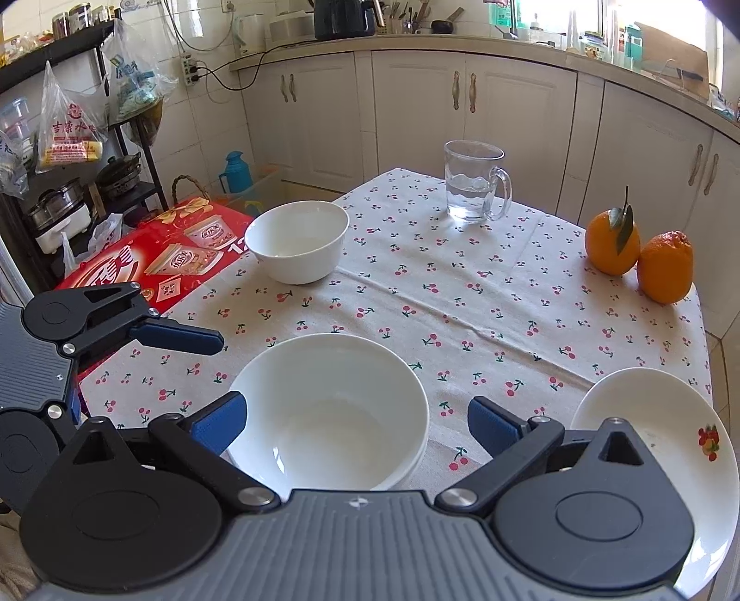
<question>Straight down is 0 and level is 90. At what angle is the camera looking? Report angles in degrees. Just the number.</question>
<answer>48</answer>
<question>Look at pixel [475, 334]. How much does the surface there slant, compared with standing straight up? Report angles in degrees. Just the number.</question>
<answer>90</answer>
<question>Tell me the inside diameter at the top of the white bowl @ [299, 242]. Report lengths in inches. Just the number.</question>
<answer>4.1</answer>
